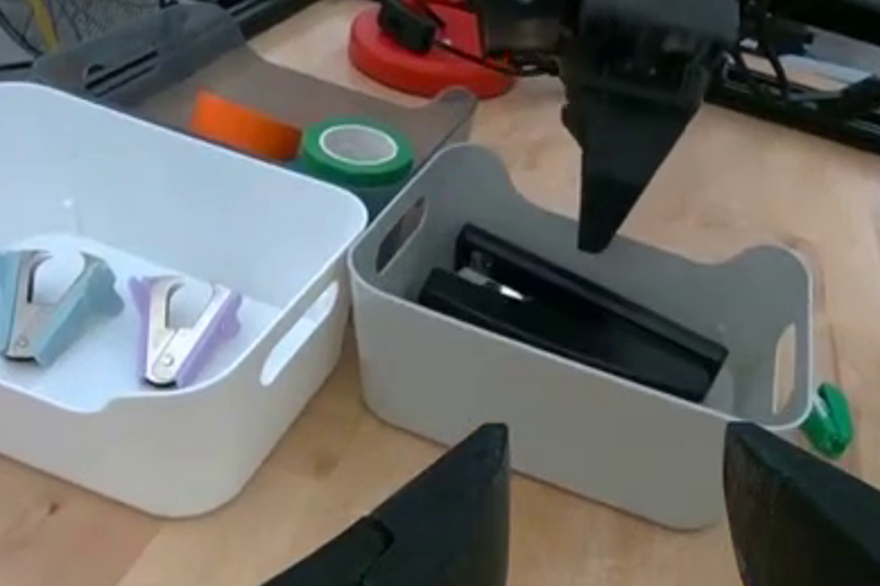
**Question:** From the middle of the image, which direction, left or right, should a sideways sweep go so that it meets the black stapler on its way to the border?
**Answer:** Right

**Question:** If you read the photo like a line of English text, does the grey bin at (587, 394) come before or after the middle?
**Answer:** After

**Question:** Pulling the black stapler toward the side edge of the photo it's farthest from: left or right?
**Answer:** Left

